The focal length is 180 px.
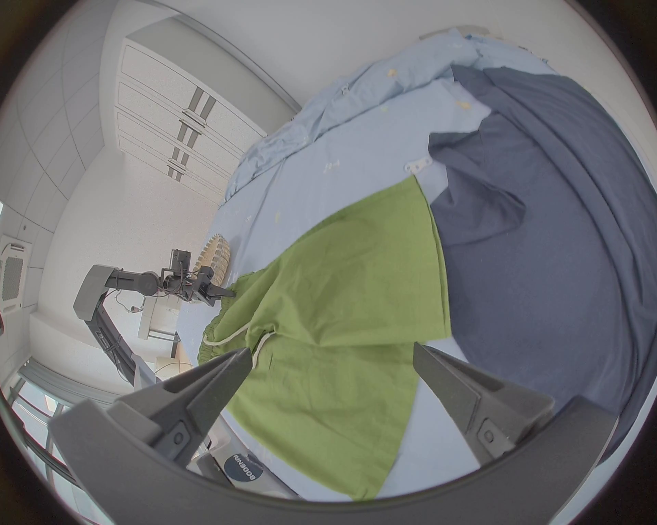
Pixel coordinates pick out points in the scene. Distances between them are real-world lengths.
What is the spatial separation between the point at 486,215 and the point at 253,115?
150.4 centimetres

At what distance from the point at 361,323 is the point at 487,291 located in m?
0.14

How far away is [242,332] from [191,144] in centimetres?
183.1

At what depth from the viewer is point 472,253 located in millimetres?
163

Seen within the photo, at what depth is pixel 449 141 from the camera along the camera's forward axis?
20.6 cm

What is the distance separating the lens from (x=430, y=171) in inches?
9.06

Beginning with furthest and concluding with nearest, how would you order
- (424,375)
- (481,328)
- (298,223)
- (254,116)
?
1. (254,116)
2. (298,223)
3. (481,328)
4. (424,375)

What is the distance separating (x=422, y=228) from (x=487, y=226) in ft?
0.26

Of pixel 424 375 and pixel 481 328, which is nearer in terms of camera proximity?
pixel 424 375

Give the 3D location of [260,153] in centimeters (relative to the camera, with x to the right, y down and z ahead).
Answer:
(-33.6, -55.2, 77.4)

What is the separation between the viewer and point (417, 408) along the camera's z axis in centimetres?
14.0

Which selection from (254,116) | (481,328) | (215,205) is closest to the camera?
(481,328)

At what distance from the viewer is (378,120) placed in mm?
369

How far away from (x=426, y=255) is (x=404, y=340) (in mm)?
95

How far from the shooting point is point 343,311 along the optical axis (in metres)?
0.22

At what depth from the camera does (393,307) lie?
0.598 ft

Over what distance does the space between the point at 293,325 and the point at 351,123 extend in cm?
56.4

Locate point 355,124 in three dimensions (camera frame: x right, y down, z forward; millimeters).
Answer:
(81, -401, 432)

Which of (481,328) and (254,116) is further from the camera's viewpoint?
(254,116)

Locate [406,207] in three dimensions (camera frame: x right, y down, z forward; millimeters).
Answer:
(108, -75, 223)

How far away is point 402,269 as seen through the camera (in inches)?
7.87

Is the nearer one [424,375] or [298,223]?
[424,375]

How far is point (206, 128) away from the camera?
1.03m
